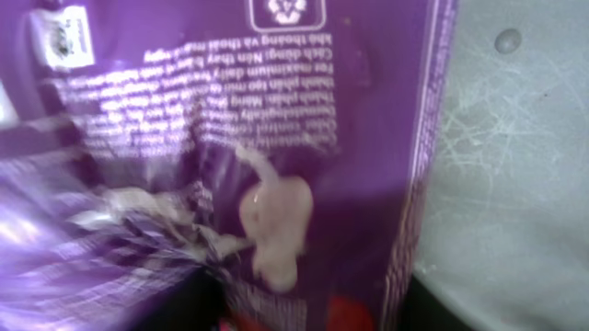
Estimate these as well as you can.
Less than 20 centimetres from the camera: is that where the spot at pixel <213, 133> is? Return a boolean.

True

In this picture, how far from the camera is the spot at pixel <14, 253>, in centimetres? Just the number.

11

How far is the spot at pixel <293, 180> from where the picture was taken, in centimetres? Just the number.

9

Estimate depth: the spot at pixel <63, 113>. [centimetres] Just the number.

11

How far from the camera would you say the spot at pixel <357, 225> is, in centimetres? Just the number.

9

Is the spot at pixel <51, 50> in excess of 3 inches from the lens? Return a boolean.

True

